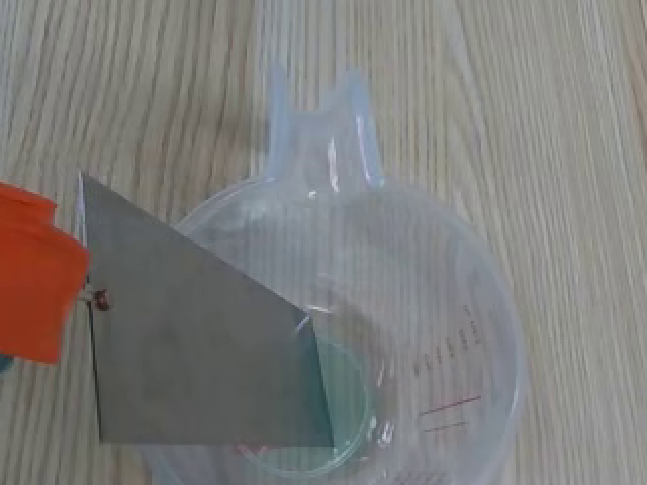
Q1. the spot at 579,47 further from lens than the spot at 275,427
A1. yes

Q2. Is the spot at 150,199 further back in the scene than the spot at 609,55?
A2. no

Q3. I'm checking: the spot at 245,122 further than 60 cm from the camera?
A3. no

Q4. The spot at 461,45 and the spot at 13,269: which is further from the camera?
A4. spot at 461,45

